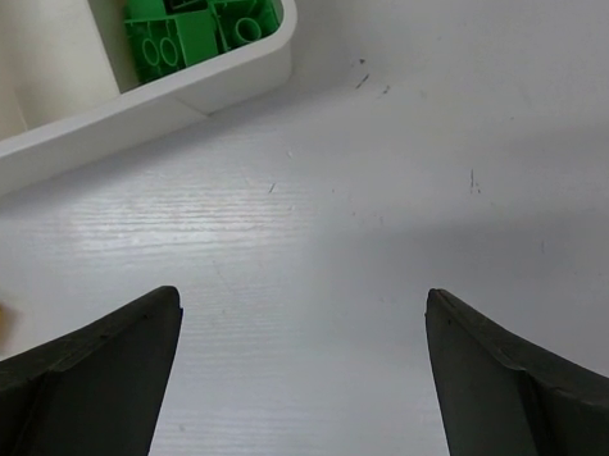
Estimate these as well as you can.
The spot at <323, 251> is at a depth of 0.298 metres.
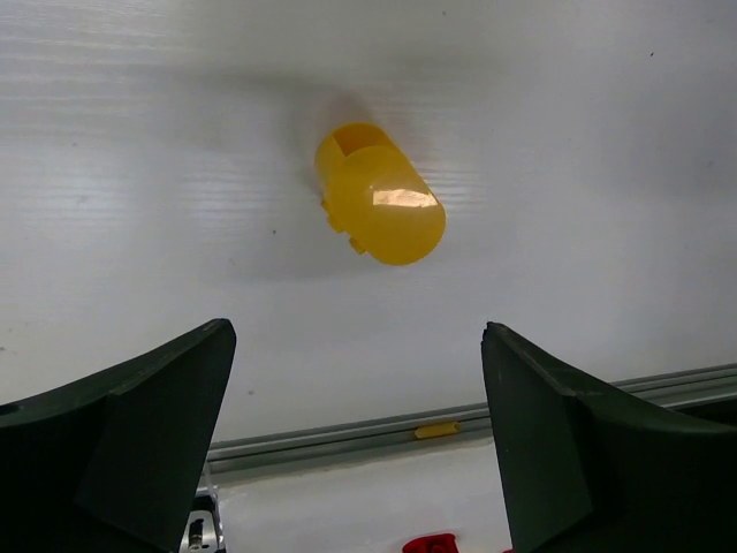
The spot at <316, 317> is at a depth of 0.258 metres.
